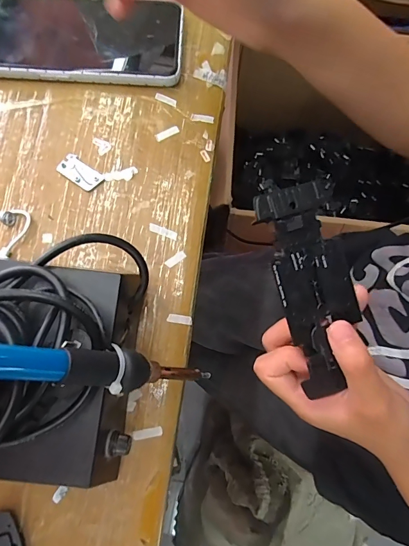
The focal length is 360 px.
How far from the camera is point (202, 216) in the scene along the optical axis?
28.6cm

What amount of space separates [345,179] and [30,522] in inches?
41.75

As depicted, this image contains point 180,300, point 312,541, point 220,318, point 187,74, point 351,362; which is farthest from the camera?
point 312,541

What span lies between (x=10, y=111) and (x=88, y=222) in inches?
4.63

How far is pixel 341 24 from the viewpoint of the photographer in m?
0.228

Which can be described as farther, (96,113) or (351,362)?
(96,113)

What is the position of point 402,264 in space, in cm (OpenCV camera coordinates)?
(20.7, -0.9, 39.0)

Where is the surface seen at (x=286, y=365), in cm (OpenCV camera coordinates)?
(5.1, 5.8, 22.9)

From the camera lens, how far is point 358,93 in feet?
0.909

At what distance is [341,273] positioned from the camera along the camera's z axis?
0.223m

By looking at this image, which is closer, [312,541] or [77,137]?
[77,137]

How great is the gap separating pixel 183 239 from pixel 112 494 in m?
0.185

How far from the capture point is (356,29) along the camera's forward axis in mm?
237

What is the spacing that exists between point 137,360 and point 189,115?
0.207 m

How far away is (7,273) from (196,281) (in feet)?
0.432

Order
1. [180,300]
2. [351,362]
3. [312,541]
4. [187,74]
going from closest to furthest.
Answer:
[351,362] → [180,300] → [187,74] → [312,541]

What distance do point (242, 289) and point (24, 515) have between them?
33.2 centimetres

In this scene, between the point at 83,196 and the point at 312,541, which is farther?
the point at 312,541

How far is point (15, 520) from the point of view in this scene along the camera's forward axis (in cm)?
23.0

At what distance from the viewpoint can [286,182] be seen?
1.024m

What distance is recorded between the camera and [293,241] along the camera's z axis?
215 millimetres

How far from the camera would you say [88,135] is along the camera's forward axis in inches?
11.41

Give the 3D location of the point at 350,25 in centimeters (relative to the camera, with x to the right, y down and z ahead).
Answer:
(9.1, -15.6, 23.2)
